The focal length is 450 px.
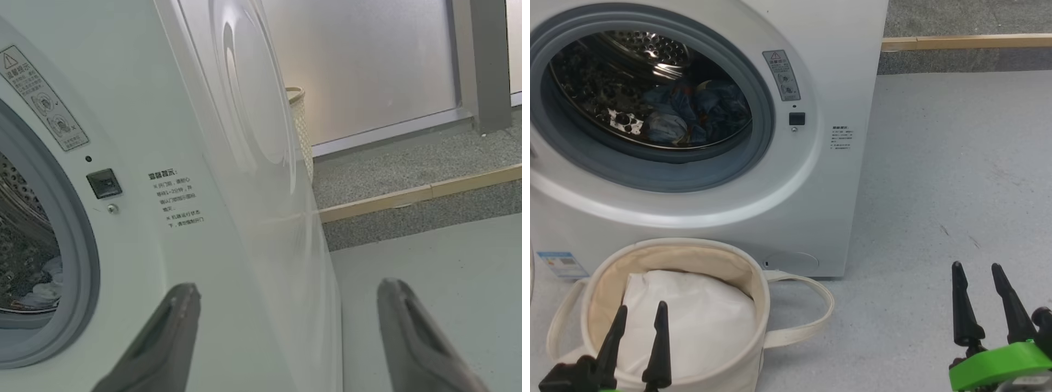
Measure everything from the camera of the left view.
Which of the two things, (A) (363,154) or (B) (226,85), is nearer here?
(B) (226,85)

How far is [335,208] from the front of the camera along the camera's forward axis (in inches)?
42.20

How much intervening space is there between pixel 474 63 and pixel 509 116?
17.2 centimetres

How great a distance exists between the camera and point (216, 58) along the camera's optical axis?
15.69 inches

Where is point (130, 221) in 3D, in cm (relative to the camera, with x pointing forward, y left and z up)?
(38.9, 11.0, -2.2)

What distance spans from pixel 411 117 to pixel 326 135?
0.242m

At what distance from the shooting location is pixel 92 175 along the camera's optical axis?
376 mm

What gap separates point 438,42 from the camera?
3.876 ft

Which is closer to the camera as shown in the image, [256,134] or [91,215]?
[91,215]

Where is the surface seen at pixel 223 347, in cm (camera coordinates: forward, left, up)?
(41.4, 3.5, -14.1)

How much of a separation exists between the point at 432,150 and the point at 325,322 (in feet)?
2.238

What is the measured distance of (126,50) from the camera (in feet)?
1.027

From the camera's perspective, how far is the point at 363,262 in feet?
3.363

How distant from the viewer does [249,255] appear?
0.374m

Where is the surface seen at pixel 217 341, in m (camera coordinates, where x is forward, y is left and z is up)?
(0.411, 0.040, -0.133)

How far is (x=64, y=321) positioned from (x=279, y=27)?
964 mm

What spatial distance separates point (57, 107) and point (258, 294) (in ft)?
0.705

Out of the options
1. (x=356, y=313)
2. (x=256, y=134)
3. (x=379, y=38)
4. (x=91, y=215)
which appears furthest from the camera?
(x=379, y=38)

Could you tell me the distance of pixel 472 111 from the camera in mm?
1176

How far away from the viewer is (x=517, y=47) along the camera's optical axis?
114.9 centimetres

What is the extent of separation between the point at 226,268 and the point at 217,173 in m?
0.082

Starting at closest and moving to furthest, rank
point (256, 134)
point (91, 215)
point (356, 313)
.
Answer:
point (91, 215) < point (256, 134) < point (356, 313)
